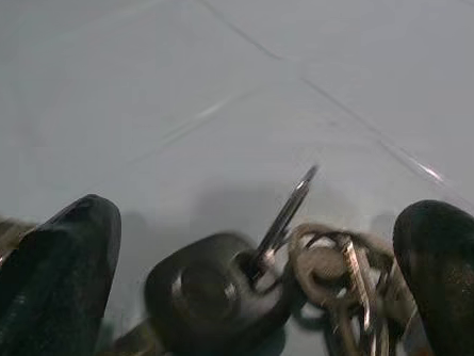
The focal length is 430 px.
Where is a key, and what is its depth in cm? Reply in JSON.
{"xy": [217, 298], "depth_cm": 9.4}
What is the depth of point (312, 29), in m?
0.20
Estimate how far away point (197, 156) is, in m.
0.15
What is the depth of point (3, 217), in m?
0.13
